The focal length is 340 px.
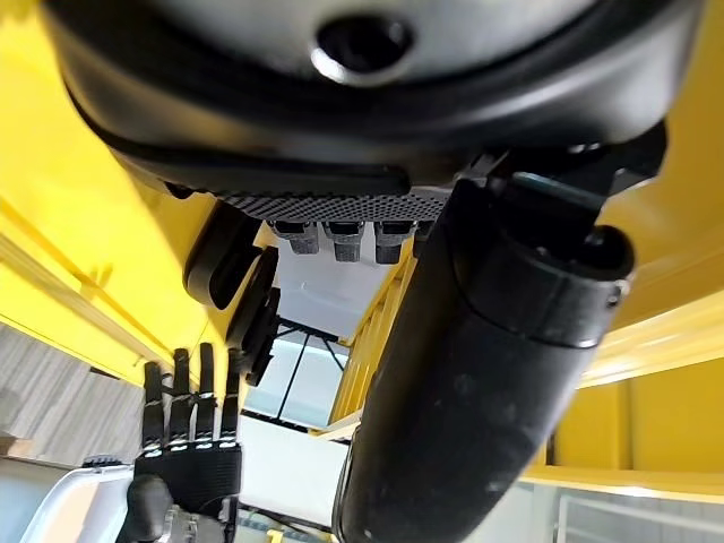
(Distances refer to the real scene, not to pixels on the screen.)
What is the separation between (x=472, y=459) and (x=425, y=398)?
1.7cm

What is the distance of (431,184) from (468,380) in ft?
0.124

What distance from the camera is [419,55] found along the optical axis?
0.144ft

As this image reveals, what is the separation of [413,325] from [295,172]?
3.6 centimetres

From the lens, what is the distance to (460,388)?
0.223ft

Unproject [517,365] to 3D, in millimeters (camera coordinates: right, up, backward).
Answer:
(26, -15, -64)

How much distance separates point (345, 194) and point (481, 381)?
0.151 ft

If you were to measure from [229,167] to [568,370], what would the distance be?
71 mm

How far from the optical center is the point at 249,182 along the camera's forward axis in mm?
65

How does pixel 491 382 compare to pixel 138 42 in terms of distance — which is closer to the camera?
pixel 138 42

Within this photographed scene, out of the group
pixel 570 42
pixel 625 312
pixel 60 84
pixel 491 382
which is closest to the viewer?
pixel 570 42

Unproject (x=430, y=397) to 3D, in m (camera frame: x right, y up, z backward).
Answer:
(0.011, -0.023, -0.070)

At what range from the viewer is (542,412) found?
67 mm

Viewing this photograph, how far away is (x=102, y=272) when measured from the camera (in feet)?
1.108

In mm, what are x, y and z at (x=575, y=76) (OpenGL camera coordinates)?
(25, 26, -44)

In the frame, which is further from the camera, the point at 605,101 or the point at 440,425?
the point at 440,425

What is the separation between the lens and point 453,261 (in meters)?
0.060

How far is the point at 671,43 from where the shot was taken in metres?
0.042

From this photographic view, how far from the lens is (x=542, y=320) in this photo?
0.192 feet

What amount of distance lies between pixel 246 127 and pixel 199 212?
0.485m

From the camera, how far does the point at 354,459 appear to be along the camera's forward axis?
92mm

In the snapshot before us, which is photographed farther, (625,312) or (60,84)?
(60,84)

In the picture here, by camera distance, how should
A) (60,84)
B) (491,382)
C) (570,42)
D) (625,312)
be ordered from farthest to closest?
(60,84) → (625,312) → (491,382) → (570,42)
